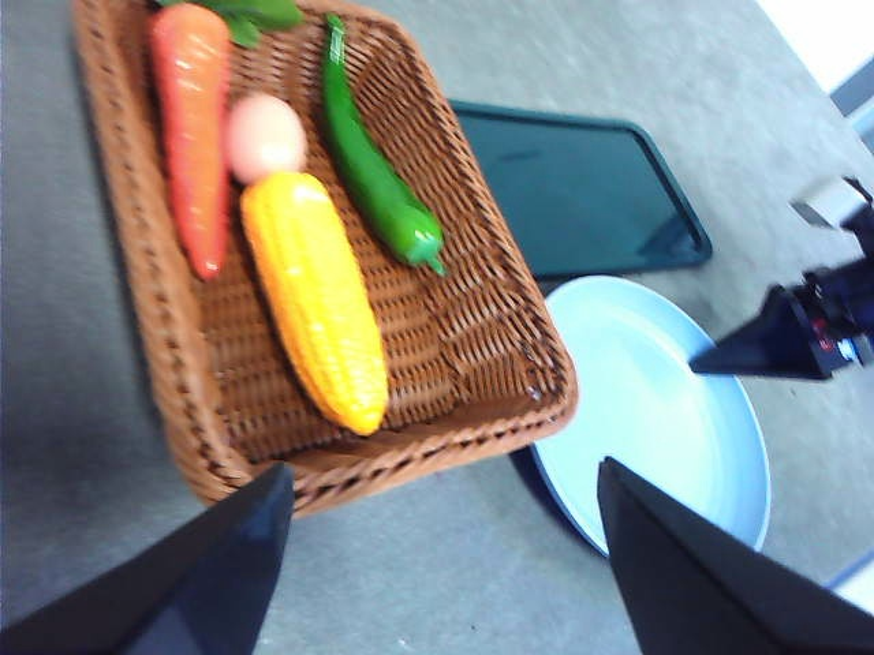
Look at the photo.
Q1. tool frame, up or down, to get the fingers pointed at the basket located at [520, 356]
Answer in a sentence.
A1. It's down in the gripper's frame.

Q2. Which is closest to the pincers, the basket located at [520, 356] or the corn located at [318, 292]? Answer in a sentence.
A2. Go with the corn.

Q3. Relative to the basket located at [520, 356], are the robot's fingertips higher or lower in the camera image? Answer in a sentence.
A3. The robot's fingertips are lower in the camera image.

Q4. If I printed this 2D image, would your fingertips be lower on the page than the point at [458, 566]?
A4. No.

